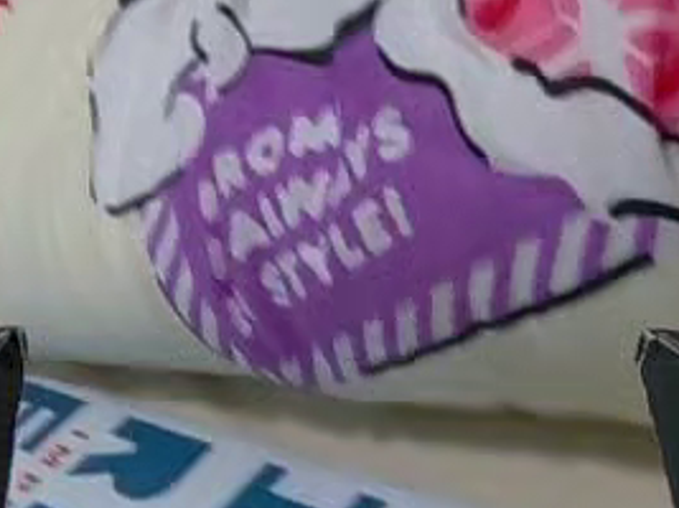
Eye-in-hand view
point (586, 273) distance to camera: 0.188 metres.
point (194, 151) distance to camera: 0.251 metres.
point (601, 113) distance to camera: 0.180 metres.
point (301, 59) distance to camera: 0.236 metres.
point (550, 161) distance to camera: 0.185 metres.
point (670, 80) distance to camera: 0.174 metres.
